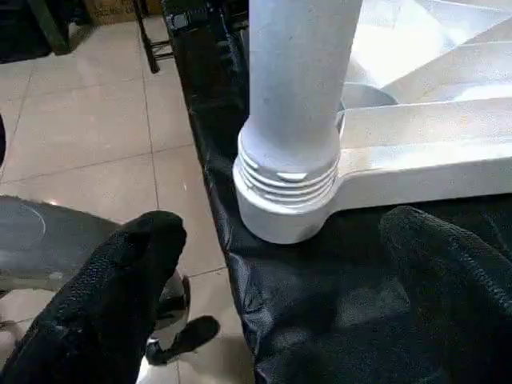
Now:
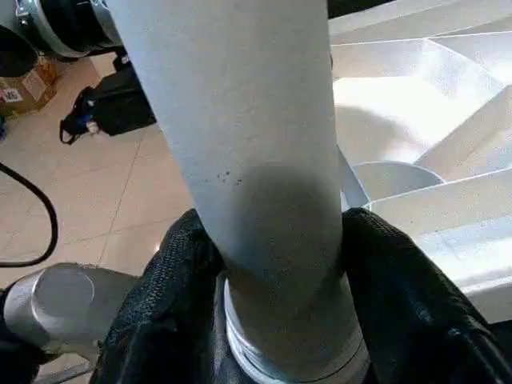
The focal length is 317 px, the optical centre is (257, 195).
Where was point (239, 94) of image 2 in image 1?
out of view
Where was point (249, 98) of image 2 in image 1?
out of view
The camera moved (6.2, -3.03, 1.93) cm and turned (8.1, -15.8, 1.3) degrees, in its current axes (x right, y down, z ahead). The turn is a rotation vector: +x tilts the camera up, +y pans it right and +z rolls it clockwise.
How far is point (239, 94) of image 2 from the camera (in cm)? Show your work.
Same point in image 1: out of view, so can't triangulate
Estimated depth ≈ 6.0 cm
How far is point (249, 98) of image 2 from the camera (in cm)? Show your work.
Same point in image 1: out of view, so can't triangulate
Estimated depth ≈ 6.0 cm
